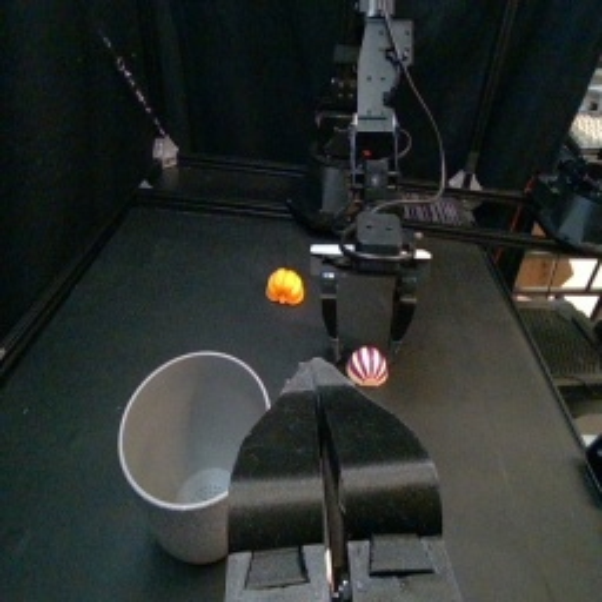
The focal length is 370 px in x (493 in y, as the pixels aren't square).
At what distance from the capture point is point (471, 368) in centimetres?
56.1

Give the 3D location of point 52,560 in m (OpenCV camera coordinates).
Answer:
(-0.248, 0.195, 0.364)

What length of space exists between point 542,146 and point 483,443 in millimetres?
696

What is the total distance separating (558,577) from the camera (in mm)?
373

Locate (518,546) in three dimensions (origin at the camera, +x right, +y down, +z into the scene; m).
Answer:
(0.234, 0.198, 0.391)

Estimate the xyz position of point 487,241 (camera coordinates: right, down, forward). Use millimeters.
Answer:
(416, -99, 814)

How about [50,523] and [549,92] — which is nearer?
[50,523]

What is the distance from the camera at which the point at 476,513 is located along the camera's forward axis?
415 millimetres

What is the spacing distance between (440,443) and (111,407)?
1.425 ft

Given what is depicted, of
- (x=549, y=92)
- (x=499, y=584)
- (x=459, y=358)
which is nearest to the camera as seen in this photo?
(x=499, y=584)

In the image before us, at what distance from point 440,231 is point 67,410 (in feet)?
2.462

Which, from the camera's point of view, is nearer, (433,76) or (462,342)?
(462,342)

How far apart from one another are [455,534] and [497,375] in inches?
8.97

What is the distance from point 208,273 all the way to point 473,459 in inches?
19.29

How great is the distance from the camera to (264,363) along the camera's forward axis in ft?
1.797

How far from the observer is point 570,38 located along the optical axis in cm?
79.2

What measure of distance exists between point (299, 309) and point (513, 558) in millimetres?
386

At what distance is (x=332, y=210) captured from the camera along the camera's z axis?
2.593 feet

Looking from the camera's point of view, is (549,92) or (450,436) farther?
(549,92)

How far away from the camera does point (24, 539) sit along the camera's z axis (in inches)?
14.83

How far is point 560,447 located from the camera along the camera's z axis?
472mm

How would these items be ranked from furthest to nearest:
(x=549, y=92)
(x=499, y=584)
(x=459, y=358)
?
(x=549, y=92) → (x=459, y=358) → (x=499, y=584)

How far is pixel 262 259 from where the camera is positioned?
72.1cm
